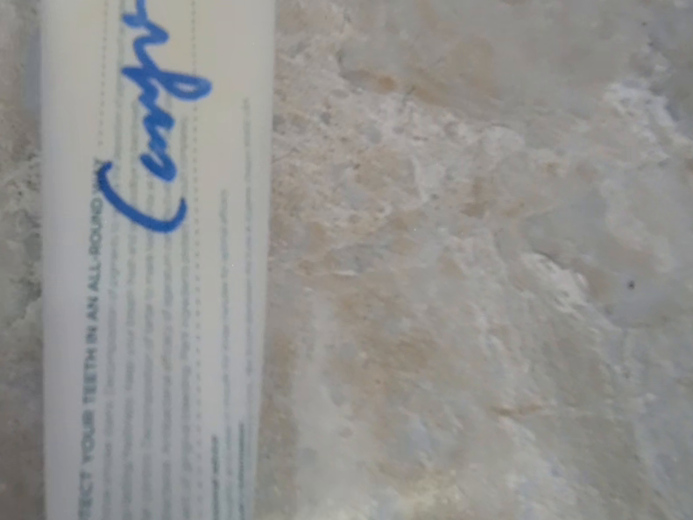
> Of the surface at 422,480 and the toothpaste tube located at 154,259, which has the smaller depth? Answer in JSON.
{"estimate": "toothpaste tube located at 154,259"}
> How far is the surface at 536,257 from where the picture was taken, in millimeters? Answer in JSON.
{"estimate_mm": 133}
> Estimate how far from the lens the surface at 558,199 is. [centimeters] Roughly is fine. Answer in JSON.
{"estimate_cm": 14}
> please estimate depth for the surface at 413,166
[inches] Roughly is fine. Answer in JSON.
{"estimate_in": 5}
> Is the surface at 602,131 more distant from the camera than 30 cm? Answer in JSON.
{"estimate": false}
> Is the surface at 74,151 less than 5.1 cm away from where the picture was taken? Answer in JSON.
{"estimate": false}
